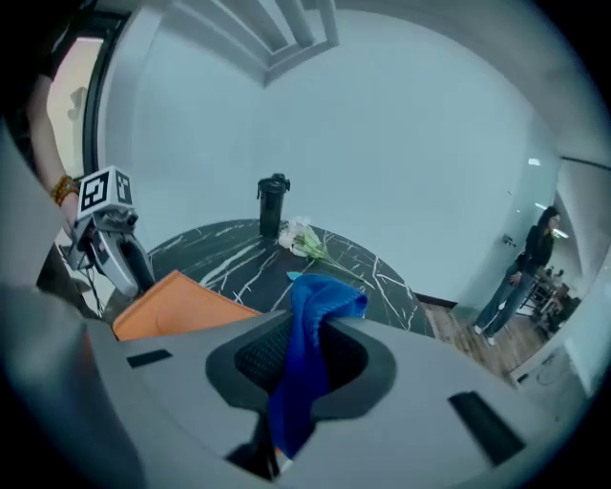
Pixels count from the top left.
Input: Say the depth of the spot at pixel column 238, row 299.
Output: Roughly 26.4 cm.
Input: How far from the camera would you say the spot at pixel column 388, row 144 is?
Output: The depth is 78.0 cm.
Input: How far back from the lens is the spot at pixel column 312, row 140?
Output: 88.3 cm or so.
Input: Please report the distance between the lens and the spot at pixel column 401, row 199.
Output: It's about 90.4 cm away.
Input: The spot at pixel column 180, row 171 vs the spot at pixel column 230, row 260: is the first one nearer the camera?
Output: No.
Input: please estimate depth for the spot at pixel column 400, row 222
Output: Its depth is about 97.2 cm.
